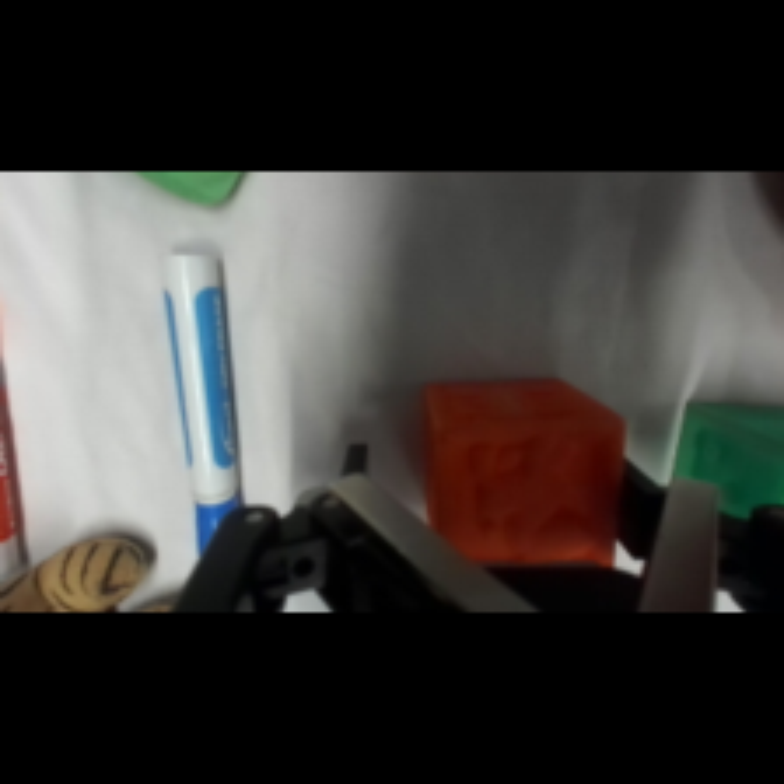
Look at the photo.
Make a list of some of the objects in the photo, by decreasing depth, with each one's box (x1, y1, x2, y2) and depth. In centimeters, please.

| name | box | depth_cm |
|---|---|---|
| red and white marker | [0, 354, 21, 578] | 17.8 |
| tiger striped toy | [0, 539, 150, 612] | 16.8 |
| green object | [676, 402, 784, 518] | 15.3 |
| blue and white marker | [164, 252, 242, 553] | 14.8 |

